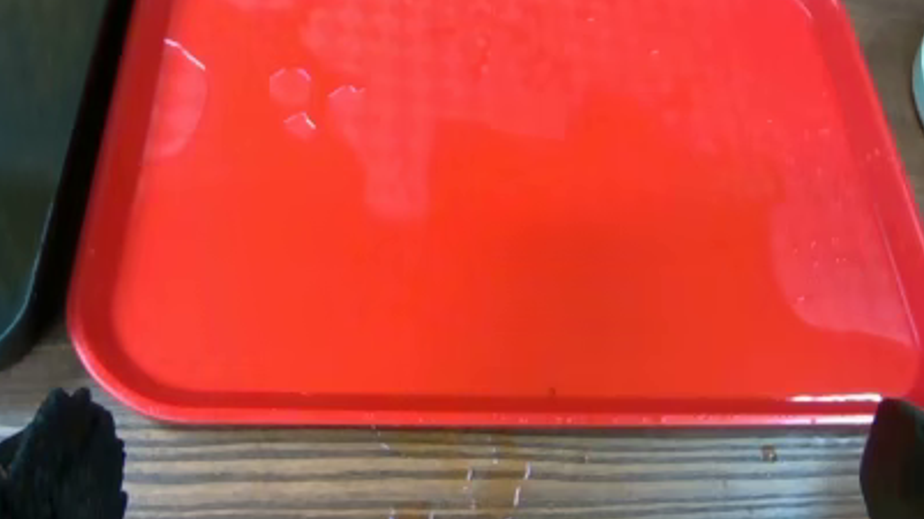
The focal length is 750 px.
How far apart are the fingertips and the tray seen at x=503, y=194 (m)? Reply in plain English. From the fingertips, the distance to the tray seen at x=503, y=194 comes to 0.259 meters.
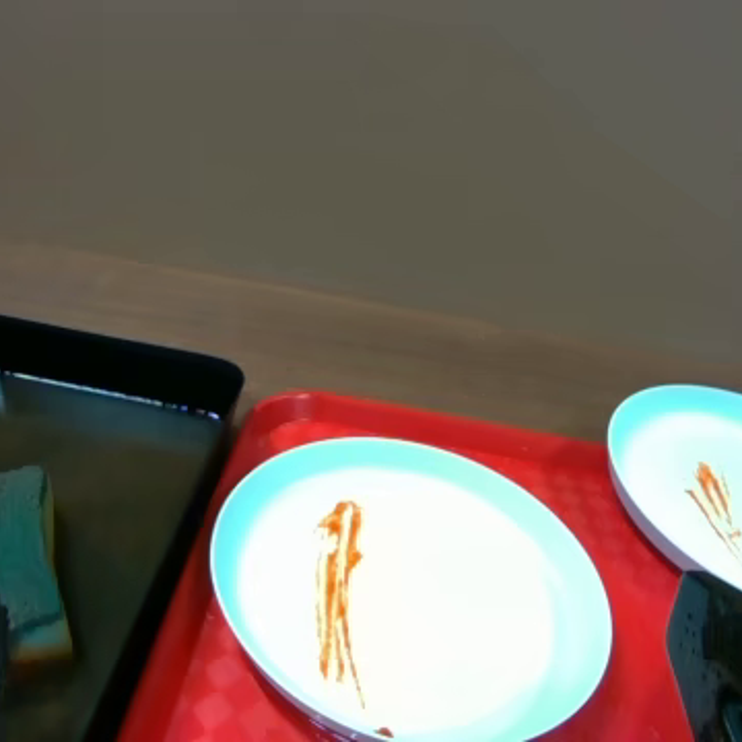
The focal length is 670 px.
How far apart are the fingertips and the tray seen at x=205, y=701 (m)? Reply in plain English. From the fingertips, the distance to the tray seen at x=205, y=701 comes to 0.191 meters.
